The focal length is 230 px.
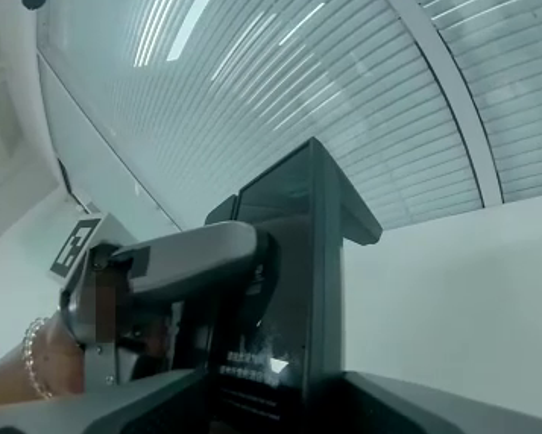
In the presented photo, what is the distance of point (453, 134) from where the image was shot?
340 mm

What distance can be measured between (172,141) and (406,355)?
33.19 inches

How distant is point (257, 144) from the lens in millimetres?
591

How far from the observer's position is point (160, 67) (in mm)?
593

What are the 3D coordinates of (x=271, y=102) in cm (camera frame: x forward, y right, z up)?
(50.6, -0.1, 25.8)

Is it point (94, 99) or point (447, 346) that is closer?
point (447, 346)

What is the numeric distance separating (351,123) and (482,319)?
0.401 meters

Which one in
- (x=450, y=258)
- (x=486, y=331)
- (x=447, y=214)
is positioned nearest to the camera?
(x=486, y=331)

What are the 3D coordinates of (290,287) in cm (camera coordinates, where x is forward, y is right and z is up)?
(10.4, 0.9, -3.3)

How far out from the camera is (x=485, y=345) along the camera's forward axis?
0.536ft

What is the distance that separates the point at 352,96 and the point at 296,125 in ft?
0.453

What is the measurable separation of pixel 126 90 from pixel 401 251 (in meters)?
0.962

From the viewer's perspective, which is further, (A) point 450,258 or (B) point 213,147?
(B) point 213,147

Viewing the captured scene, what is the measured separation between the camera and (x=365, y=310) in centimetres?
33.0

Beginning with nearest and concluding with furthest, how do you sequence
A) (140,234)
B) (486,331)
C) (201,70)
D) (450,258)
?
(486,331) < (450,258) < (201,70) < (140,234)

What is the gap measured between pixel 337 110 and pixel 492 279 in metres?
0.395

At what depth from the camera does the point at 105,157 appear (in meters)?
1.086

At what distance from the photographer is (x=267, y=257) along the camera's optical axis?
115 millimetres

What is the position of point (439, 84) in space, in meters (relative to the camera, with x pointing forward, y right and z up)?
(0.313, 0.269, 0.233)

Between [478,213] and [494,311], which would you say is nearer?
[494,311]

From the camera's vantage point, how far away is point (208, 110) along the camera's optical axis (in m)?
0.606

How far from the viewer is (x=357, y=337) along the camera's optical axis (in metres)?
0.294

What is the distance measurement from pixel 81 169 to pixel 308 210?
1989 mm
